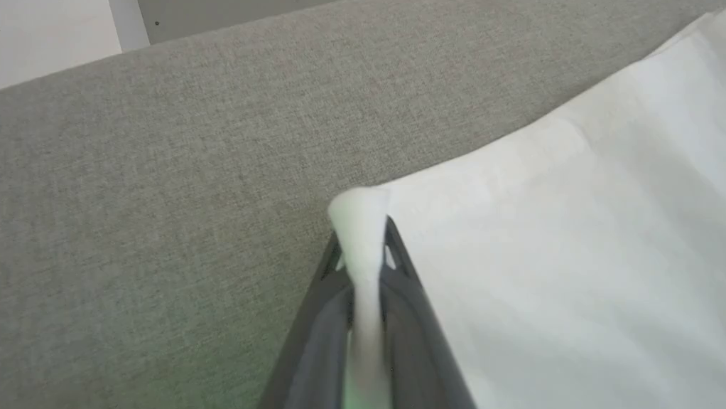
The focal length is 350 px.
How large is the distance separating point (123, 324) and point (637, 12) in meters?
0.26

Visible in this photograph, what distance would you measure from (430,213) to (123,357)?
0.10 metres

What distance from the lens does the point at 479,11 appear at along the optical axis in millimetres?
159

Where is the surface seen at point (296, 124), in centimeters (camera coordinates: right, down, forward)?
(-2.4, -3.0, 12.7)

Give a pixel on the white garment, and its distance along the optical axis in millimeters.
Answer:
[609, 278], 125 millimeters

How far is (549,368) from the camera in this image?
0.11 metres

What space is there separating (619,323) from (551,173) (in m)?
0.06

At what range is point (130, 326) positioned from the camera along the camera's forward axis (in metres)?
0.10

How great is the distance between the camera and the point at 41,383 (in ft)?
0.31

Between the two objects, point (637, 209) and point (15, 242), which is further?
point (637, 209)

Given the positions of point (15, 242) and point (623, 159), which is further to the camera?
point (623, 159)

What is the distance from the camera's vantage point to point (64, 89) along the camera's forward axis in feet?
0.40

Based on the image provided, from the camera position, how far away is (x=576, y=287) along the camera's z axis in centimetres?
12.2

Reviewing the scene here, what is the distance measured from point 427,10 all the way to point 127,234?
0.15 m

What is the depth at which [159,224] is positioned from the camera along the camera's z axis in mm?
110

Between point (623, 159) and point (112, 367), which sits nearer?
point (112, 367)

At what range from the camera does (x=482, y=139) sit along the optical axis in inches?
5.29

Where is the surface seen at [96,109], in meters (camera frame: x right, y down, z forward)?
(-0.096, -0.034, 0.120)
